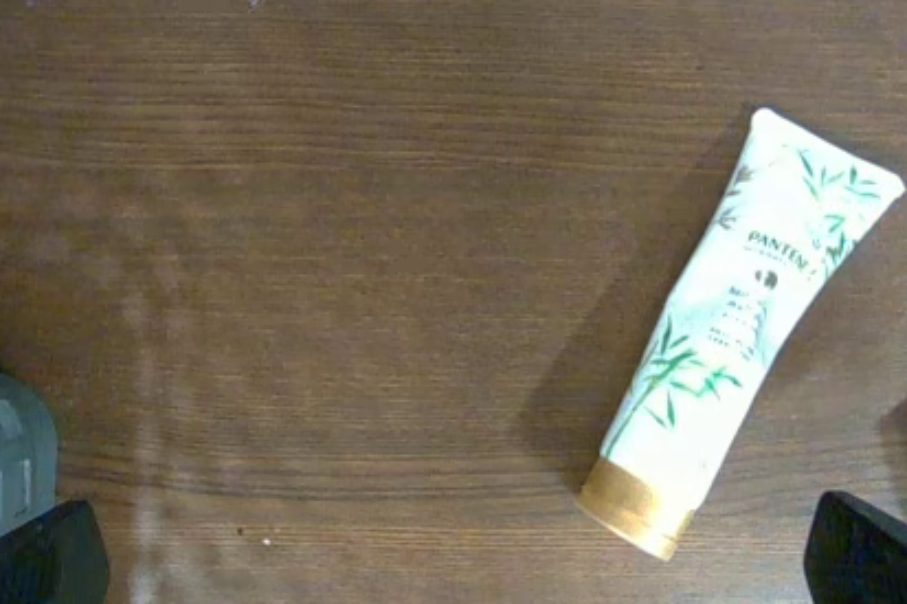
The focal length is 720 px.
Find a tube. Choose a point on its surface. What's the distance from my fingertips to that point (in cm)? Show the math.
Where the fingertips would meet: at (454, 537), depth ~ 9.5 cm
Tube: at (807, 196), depth ~ 33.4 cm
Forward = object depth - fingertip depth = 33.4 - 9.5 = 23.9 cm
Right of the fingertips ~ 16.4 cm
Down from the fingertips ~ -7.6 cm
Total distance = sqrt(forward**2 + right**2 + down**2) = sqrt(23.9**2 + 16.4**2 + (-7.6)**2) = 30.0 cm
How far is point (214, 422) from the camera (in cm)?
35.2
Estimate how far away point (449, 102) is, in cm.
35.8
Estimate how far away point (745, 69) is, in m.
0.359
